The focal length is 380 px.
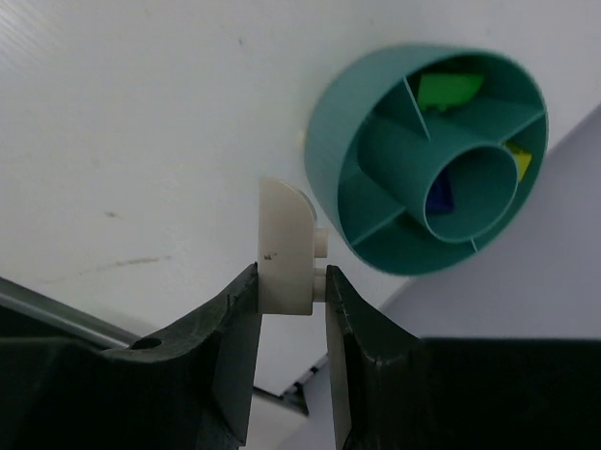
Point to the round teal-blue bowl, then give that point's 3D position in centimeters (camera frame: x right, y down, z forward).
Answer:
[429,172], at (7.0, -2.8, 20.3)

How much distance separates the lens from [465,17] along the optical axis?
283 mm

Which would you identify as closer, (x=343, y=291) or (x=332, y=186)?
(x=343, y=291)

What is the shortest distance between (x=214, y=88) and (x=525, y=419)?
0.267 m

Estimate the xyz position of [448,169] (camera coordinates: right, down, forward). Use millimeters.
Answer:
(103, -39, 262)

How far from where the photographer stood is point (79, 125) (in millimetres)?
250

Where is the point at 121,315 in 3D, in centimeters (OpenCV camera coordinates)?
(-15.6, 7.9, 33.0)

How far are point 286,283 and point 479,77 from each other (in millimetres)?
205

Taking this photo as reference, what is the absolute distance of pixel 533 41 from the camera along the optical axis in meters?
0.307

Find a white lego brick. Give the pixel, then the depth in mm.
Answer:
[287, 246], 130 mm

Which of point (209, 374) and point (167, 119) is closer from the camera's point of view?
point (209, 374)

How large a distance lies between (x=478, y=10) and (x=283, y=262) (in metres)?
0.272

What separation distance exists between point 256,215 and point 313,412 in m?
0.280

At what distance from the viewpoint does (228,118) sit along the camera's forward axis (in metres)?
0.273

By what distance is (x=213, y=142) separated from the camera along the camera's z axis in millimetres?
279

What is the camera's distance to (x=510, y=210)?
26.8cm

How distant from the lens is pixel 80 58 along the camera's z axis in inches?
9.13

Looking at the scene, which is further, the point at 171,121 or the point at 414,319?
the point at 414,319

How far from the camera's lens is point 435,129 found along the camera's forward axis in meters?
0.224
